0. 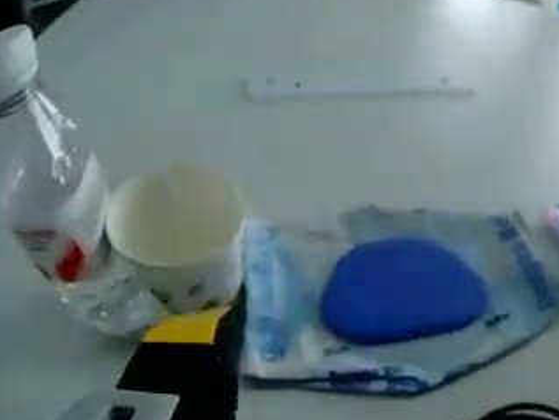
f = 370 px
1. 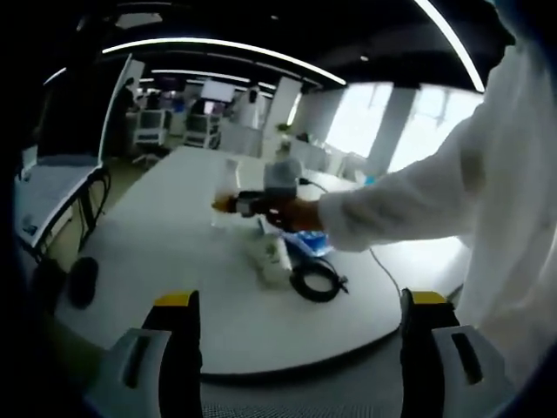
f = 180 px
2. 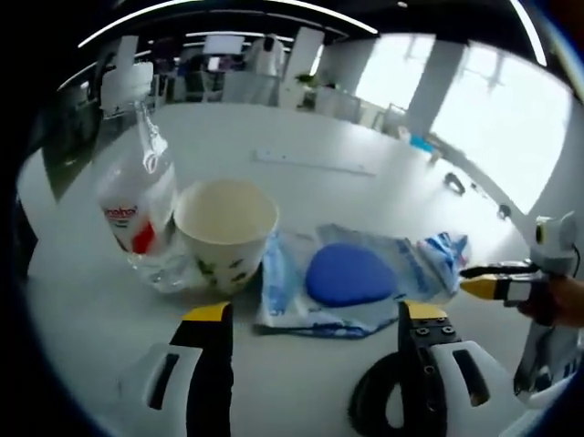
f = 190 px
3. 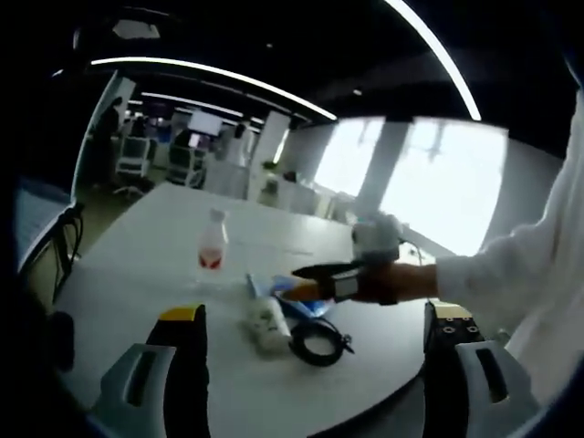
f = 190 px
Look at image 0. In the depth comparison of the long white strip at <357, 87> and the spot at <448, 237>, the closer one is the spot at <448, 237>.
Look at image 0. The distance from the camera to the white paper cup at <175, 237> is 0.179 m.
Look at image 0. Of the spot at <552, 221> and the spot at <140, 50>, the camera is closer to the spot at <552, 221>.
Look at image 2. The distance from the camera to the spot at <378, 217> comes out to 0.313 m.
